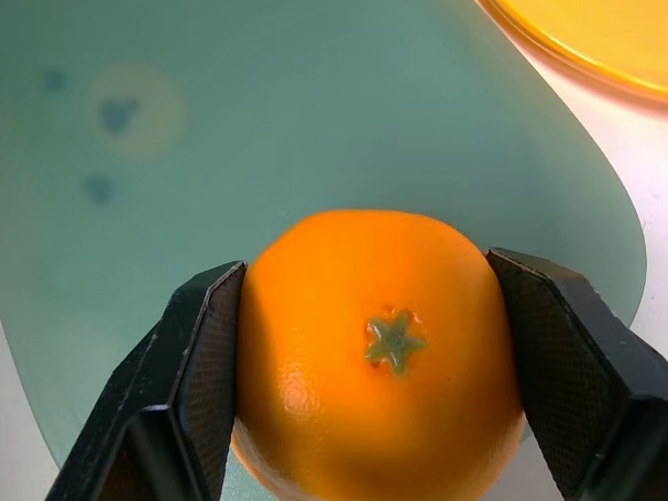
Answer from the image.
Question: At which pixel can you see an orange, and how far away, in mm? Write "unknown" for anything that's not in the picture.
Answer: [378, 358], 73mm

